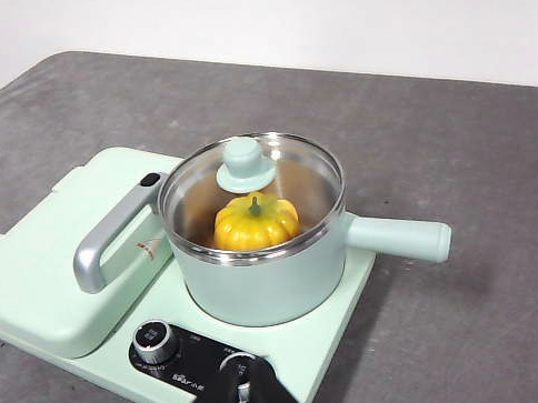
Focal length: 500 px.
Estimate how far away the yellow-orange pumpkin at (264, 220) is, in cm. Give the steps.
True size ≈ 7.9 cm
Opposite edges: (215, 220), (299, 220)
Apparent size = 299 - 215 = 84 px
Distance from the camera = focal length × true size / apparent size = 500 × 7.9 / 84 = 47.0 cm
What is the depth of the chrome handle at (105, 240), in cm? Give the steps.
True size ≈ 12.3 cm
Opposite edges: (79, 287), (142, 178)
Apparent size = √((142 - 79)² + (287 - 178)²) = 126 px
Distance from the camera = focal length × true size / apparent size = 500 × 12.3 / 126 = 48.8 cm
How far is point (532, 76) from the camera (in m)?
0.71
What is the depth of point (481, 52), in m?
0.72
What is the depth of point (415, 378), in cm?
43.9
